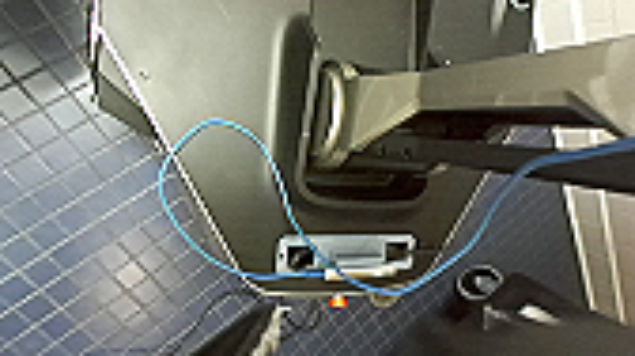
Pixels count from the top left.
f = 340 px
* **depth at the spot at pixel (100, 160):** 0.586 m
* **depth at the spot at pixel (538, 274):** 1.166 m
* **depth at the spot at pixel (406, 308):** 0.910 m
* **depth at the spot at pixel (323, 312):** 0.838 m
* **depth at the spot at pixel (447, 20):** 0.506 m
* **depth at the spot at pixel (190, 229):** 0.664 m
